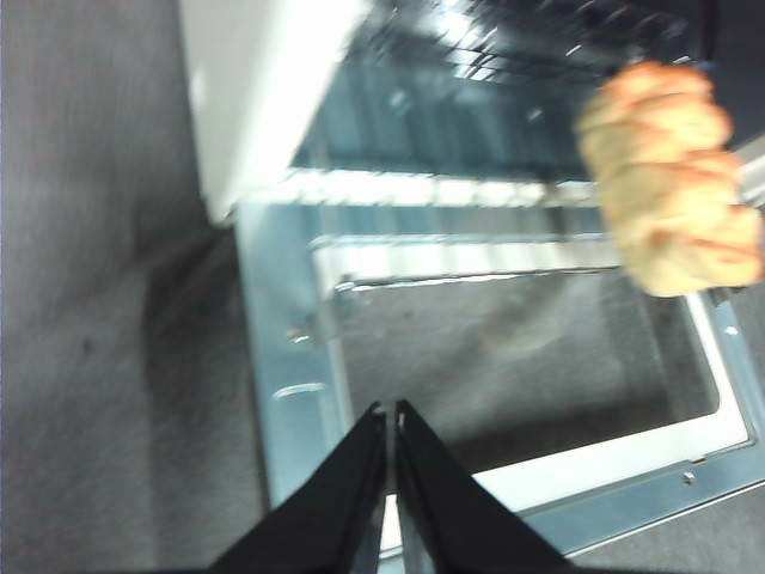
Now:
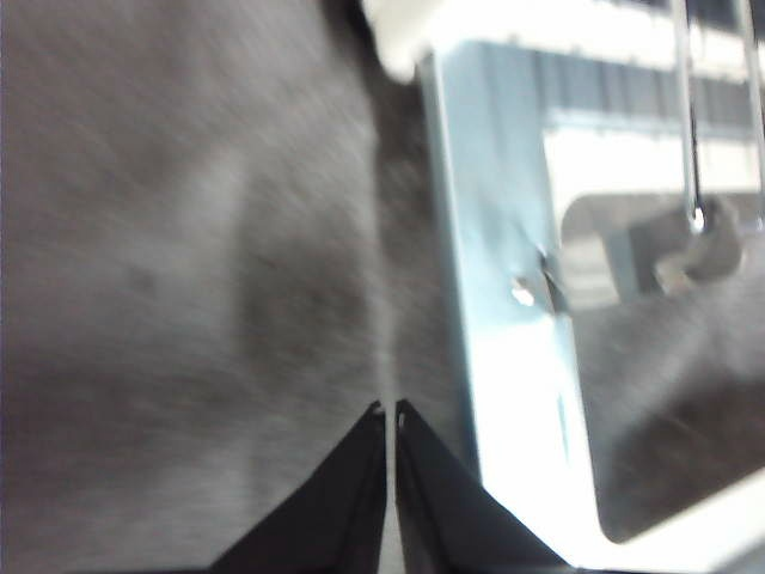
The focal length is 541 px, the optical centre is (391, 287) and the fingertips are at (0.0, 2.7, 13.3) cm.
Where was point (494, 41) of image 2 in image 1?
[282, 202]
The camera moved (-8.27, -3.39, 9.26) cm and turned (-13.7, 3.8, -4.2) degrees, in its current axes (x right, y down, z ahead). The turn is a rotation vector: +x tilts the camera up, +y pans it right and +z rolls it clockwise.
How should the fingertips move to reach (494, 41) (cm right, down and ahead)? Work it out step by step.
Same point in image 1: (282, 202)
Lens distortion: small
Without the rotation = (282, 202) rotated by (13.7, -3.8, 4.2) degrees = (247, 49)
Disparity in x = 247 - 494 = -247 px
Pixels from centre = 247 - 391 = -144 px
Depth = (focal length · move right - pixels from centre · move ahead) / disparity = (541 · (-8.27) - (-144) · 9.26) / (-247) = (-4474.07 - (-1333.44)) / (-247) = -3140.63 / (-247) = 12.7 cm
Right of the camera = (x - centre x) · depth / focal length = (494 - 391) · 12.7 / 541 = 2.4 cm
Down from the camera = (y - centre y) · depth / focal length = (41 - 287) · 12.7 / 541 = -5.8 cm
Offset = (right, down, depth) - fingertips = (2.4, -5.8, 12.7) - (0.0, 2.7, 13.3) = (2.4, -8.5, -0.6) cm
Is that point where the fingertips would close? no
